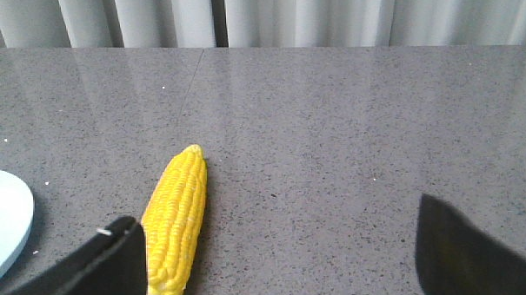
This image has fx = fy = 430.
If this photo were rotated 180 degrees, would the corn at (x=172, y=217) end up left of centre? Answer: no
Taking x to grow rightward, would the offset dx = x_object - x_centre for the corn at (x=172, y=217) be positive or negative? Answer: negative
